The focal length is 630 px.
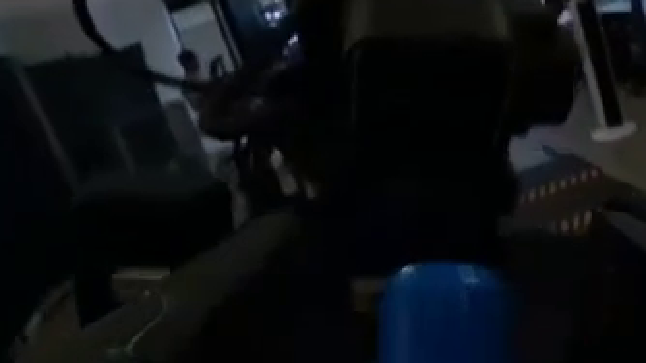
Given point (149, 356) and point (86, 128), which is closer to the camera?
point (149, 356)

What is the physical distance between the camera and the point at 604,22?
437.9 cm

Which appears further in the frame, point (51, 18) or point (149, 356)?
point (51, 18)

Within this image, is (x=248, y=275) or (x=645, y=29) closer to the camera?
(x=248, y=275)

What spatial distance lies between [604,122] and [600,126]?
3.18 inches

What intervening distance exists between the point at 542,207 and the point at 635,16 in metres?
2.037

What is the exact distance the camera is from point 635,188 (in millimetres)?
3059

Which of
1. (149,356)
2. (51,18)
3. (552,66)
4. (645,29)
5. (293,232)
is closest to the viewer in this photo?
(149,356)

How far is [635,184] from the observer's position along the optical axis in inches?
123.24

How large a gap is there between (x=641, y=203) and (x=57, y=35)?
5608mm

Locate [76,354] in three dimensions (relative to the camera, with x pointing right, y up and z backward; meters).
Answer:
(-0.024, -0.017, -0.065)

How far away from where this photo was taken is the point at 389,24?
0.167m

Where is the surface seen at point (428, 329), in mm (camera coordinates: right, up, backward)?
(19, -26, -112)

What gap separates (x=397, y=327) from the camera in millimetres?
115

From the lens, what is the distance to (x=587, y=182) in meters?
3.361

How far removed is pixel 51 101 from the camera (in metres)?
4.481

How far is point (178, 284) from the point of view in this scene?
3.16 inches

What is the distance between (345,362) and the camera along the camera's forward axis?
14.5 cm

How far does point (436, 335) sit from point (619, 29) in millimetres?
4928

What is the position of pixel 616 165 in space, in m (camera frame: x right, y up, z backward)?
(1.661, 0.089, -3.428)

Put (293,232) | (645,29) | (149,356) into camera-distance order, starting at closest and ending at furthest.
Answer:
(149,356) < (293,232) < (645,29)

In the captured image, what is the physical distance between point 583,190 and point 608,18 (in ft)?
6.052

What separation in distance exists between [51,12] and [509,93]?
219.89 inches
